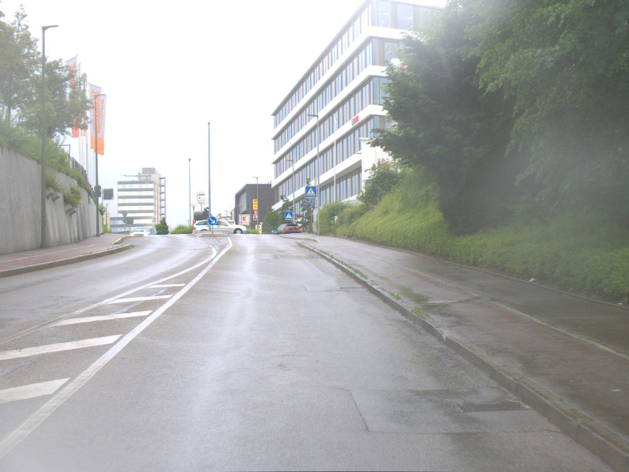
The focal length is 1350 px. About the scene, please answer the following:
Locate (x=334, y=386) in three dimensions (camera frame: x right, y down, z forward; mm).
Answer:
(179, 1312, 11795)

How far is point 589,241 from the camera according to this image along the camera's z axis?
23885mm

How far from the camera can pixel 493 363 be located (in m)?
13.0

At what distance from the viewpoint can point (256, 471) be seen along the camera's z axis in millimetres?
8014

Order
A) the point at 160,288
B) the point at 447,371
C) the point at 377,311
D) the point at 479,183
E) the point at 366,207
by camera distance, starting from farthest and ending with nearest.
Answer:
the point at 366,207
the point at 479,183
the point at 160,288
the point at 377,311
the point at 447,371

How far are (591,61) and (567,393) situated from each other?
47.1 feet

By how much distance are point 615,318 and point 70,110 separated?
5418 cm

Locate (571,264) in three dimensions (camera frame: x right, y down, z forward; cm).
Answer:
(447, 50, 2335)

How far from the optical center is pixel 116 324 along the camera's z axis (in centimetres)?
1781

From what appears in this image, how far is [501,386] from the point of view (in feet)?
39.1

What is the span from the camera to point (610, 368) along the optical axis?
38.9 ft

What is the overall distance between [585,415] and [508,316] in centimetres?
807

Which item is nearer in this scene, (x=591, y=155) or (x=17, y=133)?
(x=591, y=155)

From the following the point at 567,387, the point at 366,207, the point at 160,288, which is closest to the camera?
the point at 567,387

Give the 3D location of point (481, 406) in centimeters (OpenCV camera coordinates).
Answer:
(133, 134, 1071)

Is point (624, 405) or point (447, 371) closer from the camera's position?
point (624, 405)

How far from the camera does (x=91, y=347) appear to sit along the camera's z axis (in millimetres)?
15113

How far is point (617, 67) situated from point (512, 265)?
820 cm

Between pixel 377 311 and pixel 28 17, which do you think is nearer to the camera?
pixel 377 311

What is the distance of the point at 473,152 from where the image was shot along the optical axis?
3657cm

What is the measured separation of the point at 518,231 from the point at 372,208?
138 ft

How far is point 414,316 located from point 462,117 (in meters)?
18.1

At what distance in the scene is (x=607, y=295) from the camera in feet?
66.6
